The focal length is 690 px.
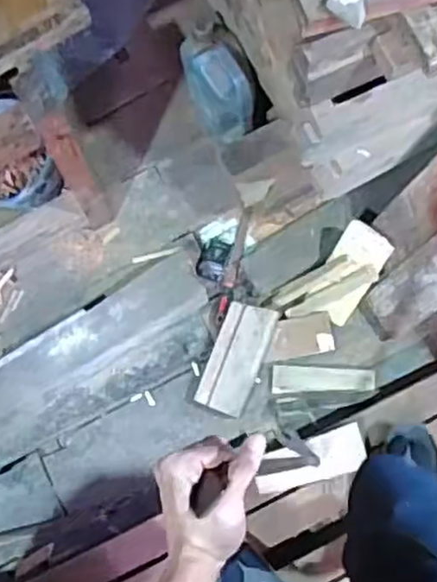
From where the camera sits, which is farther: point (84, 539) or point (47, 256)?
point (47, 256)

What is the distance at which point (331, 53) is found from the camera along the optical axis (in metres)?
1.084

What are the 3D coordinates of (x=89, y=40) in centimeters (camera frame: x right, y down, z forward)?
(-31.8, -61.3, 173.8)

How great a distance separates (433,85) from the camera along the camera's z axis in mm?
1233

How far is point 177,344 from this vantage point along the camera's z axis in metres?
1.530

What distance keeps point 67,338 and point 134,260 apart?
260 millimetres

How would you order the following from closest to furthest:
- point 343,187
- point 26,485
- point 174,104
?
point 343,187, point 26,485, point 174,104

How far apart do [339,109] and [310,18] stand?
23.2 centimetres

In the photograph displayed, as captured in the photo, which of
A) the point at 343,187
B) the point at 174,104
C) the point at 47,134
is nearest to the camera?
the point at 47,134

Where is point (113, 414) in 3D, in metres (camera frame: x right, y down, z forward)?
(-0.237, 0.279, 1.539)

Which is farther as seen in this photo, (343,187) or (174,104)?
(174,104)

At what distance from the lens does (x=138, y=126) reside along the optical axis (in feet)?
5.470

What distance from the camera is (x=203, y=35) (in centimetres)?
145.5

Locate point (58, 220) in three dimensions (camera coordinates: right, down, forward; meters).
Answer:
(-0.365, -0.158, 1.577)

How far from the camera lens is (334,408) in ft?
4.889

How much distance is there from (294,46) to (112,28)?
0.806 m

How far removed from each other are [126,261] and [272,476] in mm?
620

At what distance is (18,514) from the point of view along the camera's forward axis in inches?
59.42

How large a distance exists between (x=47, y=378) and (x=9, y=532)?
346 mm

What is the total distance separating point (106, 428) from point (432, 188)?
2.799ft

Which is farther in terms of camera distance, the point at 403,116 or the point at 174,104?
the point at 174,104

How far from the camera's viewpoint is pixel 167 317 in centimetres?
151.8

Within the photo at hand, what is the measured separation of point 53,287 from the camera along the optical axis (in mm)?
1610
